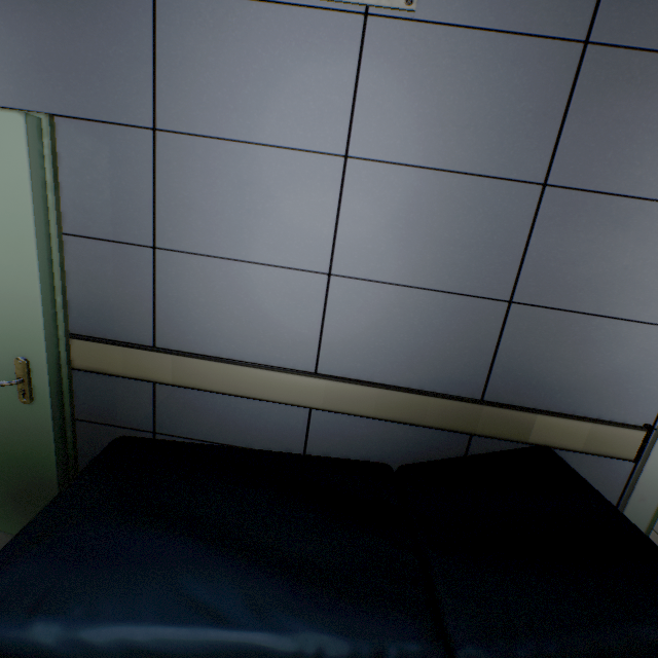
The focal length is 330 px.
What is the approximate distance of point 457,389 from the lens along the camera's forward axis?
1.59 meters

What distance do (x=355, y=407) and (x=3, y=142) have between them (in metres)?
1.75

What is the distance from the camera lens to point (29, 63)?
135 centimetres

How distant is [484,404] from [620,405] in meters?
0.65

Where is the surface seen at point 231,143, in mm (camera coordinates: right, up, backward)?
(-406, 776, -1375)

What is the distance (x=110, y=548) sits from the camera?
97 centimetres

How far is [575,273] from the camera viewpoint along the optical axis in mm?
1416

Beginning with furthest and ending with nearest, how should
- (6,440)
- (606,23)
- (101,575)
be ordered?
(6,440), (606,23), (101,575)

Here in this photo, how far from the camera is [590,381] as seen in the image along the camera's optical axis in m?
1.53

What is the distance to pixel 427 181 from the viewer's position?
1.36m

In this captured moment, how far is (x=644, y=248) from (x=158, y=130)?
2.09m

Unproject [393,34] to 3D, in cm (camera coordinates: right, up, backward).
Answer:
(24, 111, -124)

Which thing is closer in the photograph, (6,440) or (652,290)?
(652,290)

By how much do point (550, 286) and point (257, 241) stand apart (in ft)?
4.28

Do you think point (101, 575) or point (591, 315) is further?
point (591, 315)

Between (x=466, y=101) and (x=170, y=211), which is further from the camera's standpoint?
(x=170, y=211)

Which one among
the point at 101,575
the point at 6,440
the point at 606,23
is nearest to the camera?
the point at 101,575

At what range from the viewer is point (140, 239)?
1505 millimetres

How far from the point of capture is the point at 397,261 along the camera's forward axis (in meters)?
1.45

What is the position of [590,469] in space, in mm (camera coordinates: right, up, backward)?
(1311, -703, -1648)

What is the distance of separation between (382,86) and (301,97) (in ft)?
1.06

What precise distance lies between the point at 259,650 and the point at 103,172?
180cm

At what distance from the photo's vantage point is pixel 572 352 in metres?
1.50
